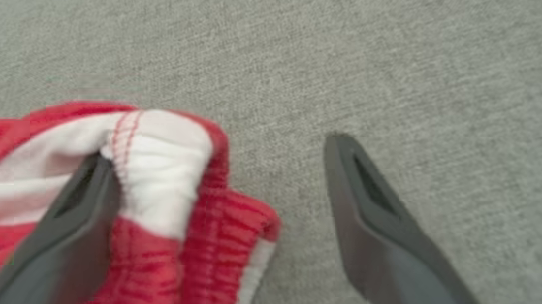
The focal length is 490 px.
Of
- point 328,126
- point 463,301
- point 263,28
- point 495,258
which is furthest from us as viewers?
point 263,28

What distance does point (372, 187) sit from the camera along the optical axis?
9.6cm

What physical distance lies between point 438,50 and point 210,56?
0.071 meters

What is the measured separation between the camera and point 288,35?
0.530 ft

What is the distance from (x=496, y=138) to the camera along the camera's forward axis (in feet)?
0.402

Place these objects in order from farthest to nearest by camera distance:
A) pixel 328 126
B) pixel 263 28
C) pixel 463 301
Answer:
1. pixel 263 28
2. pixel 328 126
3. pixel 463 301

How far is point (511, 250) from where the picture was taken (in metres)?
0.109

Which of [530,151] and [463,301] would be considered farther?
[530,151]

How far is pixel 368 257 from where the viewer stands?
0.088 meters

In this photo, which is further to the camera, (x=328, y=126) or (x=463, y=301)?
(x=328, y=126)

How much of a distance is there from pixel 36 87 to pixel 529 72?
0.166 metres

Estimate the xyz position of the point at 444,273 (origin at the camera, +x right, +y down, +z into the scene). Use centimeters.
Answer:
(2.5, 1.8, 7.9)

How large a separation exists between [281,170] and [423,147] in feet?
0.115

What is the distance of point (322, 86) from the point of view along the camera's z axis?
14.5 cm

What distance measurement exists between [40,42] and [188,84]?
92 millimetres

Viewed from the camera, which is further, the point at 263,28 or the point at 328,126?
the point at 263,28

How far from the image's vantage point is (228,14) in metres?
0.176

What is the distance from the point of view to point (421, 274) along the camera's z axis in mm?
79

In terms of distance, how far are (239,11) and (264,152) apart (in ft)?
0.212

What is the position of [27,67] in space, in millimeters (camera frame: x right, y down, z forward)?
(-103, -36, 197)

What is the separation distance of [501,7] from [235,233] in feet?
0.318

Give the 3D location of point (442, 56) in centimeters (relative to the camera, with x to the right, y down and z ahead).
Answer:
(4.6, -2.6, 14.0)

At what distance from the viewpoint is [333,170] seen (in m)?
0.102
